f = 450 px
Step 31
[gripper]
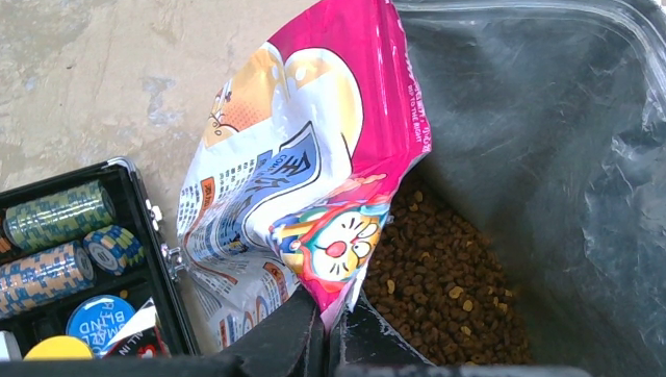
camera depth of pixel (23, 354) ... 34 cm
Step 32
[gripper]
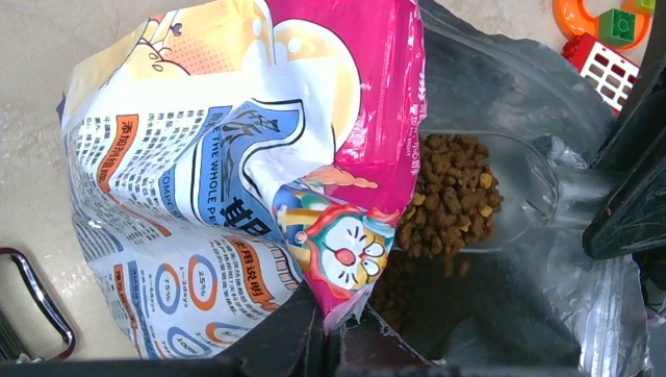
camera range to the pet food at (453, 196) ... 20 cm
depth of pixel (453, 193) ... 20 cm
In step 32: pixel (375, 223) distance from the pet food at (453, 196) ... 10 cm
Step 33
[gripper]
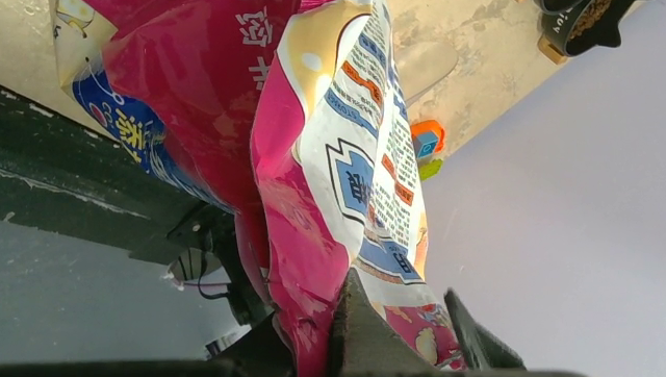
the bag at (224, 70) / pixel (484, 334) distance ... 18 cm
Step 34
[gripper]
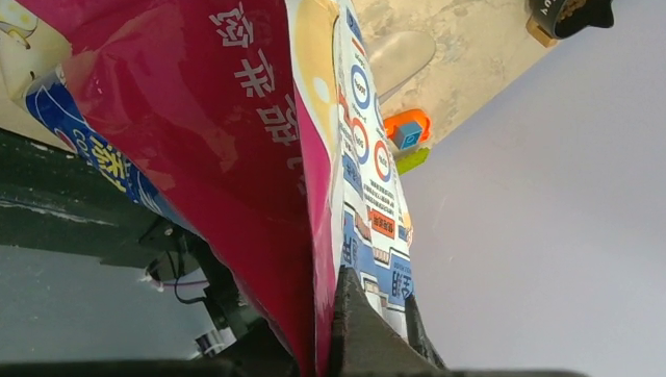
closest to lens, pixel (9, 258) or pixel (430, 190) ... pixel (9, 258)
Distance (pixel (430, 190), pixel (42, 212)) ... 57 cm
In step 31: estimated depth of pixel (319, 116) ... 15 cm
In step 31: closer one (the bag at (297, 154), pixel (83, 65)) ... the bag at (297, 154)
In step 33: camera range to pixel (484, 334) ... 22 cm
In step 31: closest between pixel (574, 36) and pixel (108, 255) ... pixel (574, 36)
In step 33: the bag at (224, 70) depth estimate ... 14 cm
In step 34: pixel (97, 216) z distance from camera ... 45 cm
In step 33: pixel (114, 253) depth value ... 51 cm
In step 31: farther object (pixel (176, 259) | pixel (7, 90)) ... pixel (7, 90)
